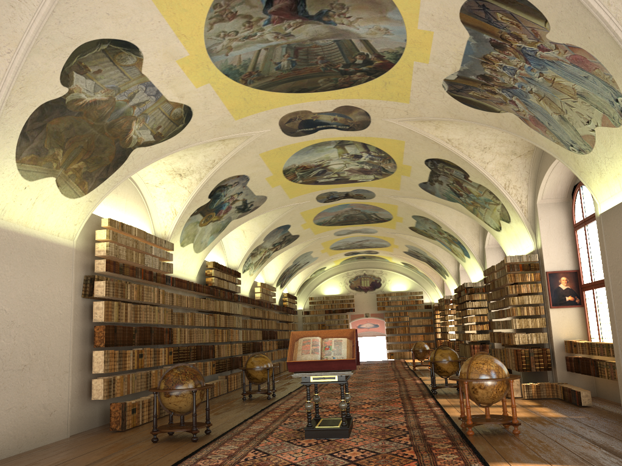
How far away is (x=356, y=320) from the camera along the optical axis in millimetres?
40547

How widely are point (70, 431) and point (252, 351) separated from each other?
1381cm

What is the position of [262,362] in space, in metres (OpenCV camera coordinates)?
(-1.54, 3.74, 16.95)

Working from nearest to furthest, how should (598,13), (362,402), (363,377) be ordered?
(598,13), (362,402), (363,377)

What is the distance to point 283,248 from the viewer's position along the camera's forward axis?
28.0 meters

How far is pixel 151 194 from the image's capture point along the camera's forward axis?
15909 millimetres

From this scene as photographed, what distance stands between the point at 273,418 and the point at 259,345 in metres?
14.3

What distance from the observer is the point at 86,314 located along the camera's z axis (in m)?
12.4

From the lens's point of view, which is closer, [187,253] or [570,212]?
[570,212]

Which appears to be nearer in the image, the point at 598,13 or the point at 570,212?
the point at 598,13

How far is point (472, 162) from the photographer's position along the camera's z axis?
14798 millimetres

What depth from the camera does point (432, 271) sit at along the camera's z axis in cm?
3796

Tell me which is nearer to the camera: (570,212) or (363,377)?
(570,212)

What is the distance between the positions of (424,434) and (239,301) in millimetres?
14938

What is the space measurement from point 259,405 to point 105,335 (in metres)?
5.20

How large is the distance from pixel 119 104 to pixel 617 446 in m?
10.5

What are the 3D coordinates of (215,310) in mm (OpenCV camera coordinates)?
(-3526, 2473, 19979)

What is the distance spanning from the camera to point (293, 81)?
11999 millimetres

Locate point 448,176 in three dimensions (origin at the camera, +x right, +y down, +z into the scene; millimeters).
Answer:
(4308, -2097, 16864)

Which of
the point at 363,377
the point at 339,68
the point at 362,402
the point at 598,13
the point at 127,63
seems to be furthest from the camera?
the point at 363,377

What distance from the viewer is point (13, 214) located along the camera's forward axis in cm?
997

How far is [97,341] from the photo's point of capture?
12.0 meters

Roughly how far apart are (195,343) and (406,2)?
13950 millimetres
